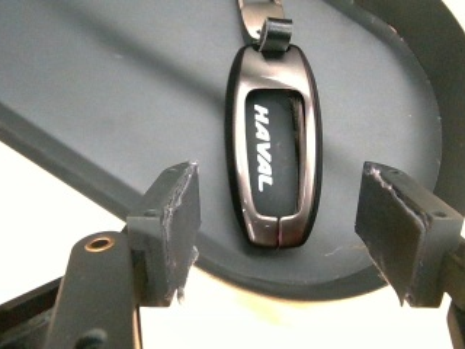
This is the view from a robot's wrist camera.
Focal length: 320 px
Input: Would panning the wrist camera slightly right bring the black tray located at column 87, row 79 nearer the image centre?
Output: No.
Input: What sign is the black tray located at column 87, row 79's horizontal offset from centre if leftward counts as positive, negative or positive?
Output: Positive.
